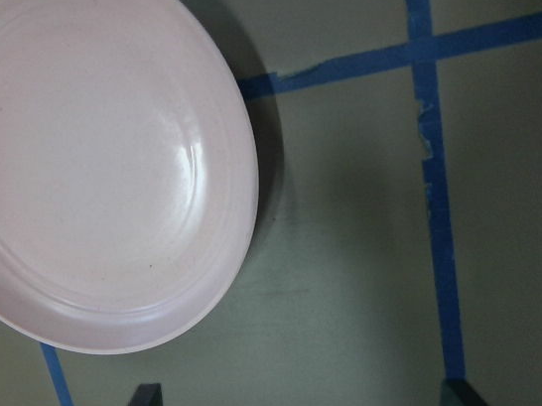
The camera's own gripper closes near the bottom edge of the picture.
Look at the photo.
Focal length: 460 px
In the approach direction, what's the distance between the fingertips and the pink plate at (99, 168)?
Approximately 9.4 centimeters.
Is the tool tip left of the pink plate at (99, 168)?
No.
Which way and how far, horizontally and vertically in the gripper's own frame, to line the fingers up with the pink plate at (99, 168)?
Left: 10.0 centimeters / up: 7.9 centimeters.
